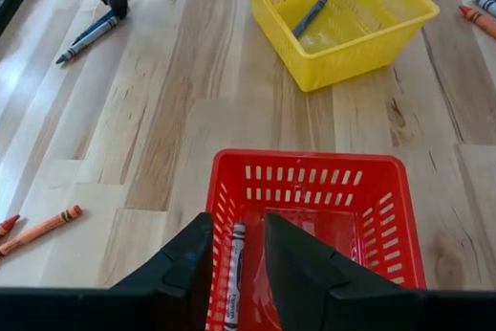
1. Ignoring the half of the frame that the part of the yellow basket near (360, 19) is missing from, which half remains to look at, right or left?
Right.
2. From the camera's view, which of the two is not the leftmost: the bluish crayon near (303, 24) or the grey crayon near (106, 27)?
The bluish crayon.
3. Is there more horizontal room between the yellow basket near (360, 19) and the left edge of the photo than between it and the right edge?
Yes.
